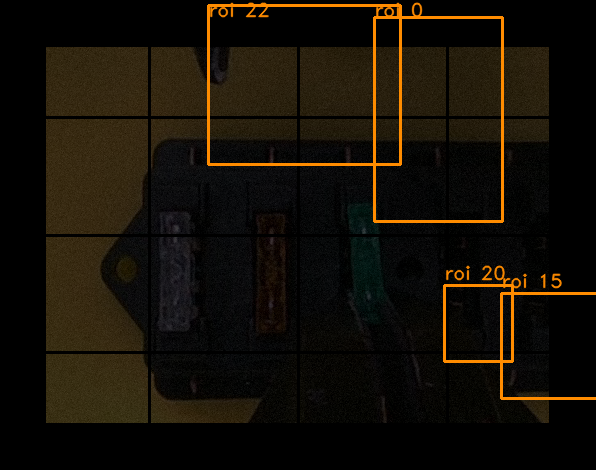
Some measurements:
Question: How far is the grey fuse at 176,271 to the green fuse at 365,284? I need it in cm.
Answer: 3.2

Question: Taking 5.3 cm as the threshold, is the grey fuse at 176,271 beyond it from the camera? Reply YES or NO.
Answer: YES.

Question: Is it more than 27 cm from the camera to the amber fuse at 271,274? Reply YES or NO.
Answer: NO.

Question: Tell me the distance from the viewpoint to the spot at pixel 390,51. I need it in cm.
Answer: 13.6

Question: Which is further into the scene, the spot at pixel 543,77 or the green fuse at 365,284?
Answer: spot at pixel 543,77

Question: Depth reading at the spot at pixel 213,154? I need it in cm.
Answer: 12.3

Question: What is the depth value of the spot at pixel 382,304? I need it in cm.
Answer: 10.3

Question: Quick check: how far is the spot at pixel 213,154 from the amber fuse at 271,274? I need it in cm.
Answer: 2.8

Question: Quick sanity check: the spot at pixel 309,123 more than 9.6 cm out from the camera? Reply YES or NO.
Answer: YES.

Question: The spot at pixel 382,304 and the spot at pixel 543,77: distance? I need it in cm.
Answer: 6.9

